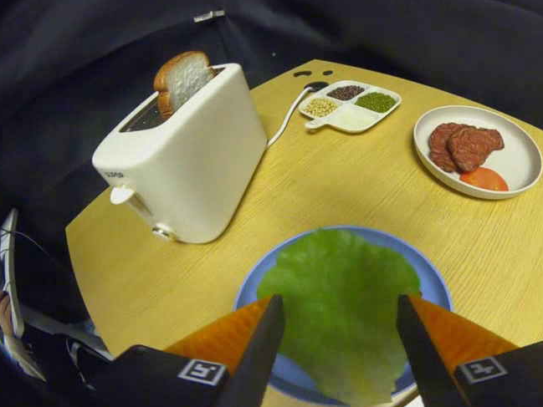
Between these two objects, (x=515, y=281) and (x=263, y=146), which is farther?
(x=263, y=146)

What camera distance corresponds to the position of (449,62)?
0.40 meters

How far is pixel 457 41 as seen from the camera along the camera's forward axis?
344 mm

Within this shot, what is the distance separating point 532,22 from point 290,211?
539 mm

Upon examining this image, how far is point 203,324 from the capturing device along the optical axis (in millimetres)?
270

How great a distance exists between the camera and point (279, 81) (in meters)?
0.61

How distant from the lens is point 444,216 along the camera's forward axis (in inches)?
10.54

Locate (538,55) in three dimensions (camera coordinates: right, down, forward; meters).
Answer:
(0.425, -0.300, 0.224)

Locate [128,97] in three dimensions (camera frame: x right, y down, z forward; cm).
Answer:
(-50.4, -38.1, 75.8)

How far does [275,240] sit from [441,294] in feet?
0.62

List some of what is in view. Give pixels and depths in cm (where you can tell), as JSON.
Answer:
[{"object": "bread slice", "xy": [181, 81], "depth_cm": 26.7}, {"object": "lettuce leaf", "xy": [340, 311]}, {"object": "white plate", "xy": [521, 164], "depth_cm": 26.1}, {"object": "tomato slice", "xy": [484, 177], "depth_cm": 26.7}, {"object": "toaster", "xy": [181, 164], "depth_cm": 26.1}, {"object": "blue plate", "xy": [432, 283], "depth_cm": 20.5}]

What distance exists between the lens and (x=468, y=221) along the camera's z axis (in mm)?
252

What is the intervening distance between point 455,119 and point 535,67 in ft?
0.71

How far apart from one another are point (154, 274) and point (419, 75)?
0.66 m

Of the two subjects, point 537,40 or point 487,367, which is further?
point 537,40

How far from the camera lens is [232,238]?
33.5cm

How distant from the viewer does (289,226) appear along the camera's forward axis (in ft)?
1.06

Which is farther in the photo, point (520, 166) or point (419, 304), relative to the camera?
point (520, 166)
